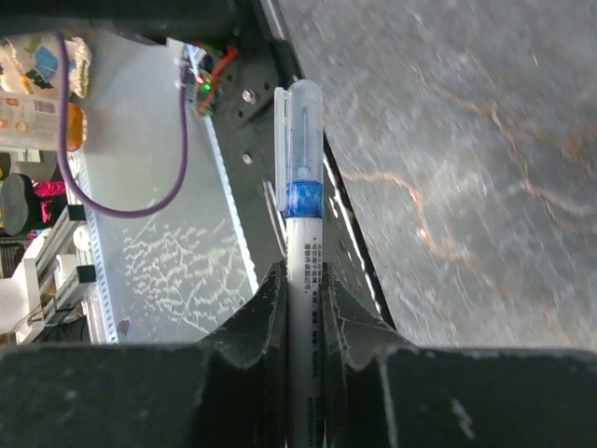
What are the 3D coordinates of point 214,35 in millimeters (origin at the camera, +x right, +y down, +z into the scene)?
(-72, -162, 347)

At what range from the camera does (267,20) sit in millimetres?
347

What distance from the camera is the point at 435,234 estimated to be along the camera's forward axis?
24.4 cm

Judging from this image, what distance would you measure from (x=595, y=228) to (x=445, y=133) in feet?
0.305

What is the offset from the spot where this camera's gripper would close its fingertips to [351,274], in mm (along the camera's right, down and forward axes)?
(35, 19, 141)

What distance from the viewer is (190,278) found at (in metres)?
0.443

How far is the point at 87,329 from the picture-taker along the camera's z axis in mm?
711

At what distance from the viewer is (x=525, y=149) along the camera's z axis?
206 millimetres

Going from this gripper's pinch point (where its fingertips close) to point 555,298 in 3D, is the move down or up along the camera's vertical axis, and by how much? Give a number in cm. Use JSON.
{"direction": "down", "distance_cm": 2.0}

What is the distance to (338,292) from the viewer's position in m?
0.110

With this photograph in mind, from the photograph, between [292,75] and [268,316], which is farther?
[292,75]

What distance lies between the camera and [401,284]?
0.855ft

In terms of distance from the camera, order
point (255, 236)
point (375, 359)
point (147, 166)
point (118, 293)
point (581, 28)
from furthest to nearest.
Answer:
point (118, 293)
point (147, 166)
point (255, 236)
point (581, 28)
point (375, 359)

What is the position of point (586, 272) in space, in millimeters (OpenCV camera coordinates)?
(139, 23, 188)

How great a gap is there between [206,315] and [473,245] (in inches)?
11.34

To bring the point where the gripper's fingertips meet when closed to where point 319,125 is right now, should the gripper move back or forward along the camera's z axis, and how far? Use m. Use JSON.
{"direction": "back", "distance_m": 0.025}

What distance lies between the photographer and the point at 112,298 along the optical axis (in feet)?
1.991

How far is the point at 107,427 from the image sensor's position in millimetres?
31

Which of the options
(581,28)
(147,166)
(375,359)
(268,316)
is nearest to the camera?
(375,359)

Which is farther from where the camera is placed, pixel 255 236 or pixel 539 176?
pixel 255 236

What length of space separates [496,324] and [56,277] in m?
0.784

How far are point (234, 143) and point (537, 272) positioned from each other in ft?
0.893

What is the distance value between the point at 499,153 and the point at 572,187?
0.131 ft

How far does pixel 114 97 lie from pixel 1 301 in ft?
1.597

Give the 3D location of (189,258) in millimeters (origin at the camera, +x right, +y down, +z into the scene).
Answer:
(-118, 37, 444)

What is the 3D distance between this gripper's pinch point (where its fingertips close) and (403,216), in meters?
0.129

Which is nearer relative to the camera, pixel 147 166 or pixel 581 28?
pixel 581 28
